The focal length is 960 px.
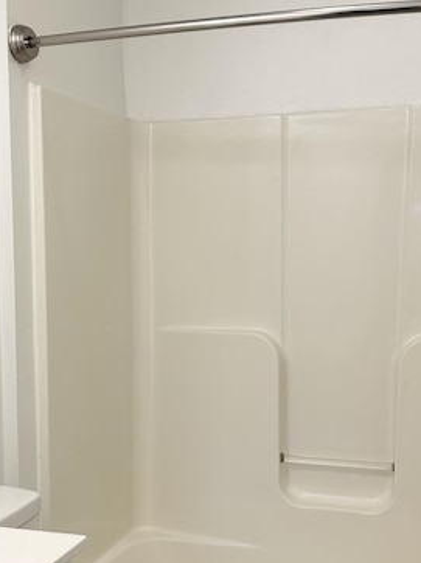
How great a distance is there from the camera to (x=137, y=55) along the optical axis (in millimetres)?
3219

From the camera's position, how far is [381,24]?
118 inches

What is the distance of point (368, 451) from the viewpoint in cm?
304

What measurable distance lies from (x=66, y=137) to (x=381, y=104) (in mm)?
991

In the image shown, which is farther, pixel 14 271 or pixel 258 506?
pixel 258 506

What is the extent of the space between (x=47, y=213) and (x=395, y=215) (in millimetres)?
1093

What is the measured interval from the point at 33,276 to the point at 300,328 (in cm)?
97

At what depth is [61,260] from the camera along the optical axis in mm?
2631

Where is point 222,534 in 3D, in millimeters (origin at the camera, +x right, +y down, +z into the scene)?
(41, 835, 3144)

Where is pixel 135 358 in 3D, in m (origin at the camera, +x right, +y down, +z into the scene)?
(-0.25, 0.26, 3.23)

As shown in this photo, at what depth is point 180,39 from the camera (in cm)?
316

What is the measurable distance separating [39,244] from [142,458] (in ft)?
3.34

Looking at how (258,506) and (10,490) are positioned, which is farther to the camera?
(258,506)

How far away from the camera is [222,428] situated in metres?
3.14

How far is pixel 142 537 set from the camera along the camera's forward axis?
3.12 metres

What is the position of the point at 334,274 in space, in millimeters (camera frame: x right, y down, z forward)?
(385, -19, 3049)

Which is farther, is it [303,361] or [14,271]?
[303,361]

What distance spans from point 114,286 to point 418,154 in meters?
1.01

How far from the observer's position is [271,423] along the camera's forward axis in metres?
3.09

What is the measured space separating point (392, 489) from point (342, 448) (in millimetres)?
194

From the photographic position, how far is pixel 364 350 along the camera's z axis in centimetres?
303
